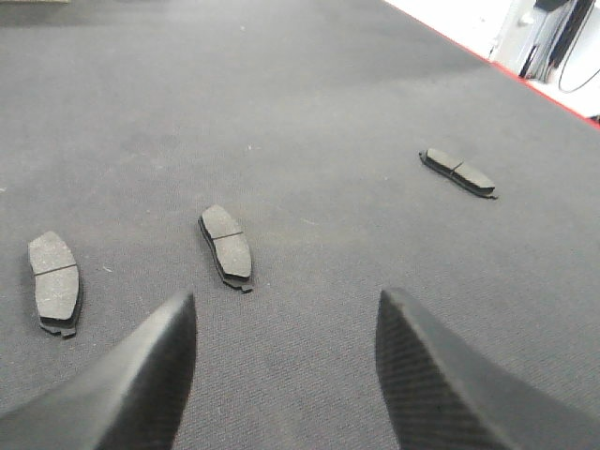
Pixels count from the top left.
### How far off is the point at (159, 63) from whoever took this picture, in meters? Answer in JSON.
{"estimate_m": 0.756}

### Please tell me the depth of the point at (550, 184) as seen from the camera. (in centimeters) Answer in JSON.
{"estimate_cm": 64.3}

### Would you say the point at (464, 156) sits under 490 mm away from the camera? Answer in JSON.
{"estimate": false}

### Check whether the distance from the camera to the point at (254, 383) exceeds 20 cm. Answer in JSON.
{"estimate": true}

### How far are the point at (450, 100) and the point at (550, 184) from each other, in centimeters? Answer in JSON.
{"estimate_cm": 23.6}

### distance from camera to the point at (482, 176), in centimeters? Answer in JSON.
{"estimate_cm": 60.6}

